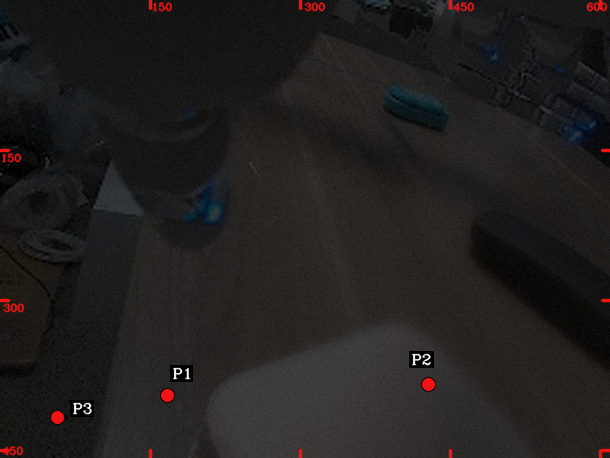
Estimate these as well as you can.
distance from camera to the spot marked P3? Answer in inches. 47.0 inches
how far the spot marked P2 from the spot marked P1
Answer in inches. 4.1 inches
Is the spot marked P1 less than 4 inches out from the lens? nope
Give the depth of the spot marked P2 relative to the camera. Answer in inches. 7.8 inches
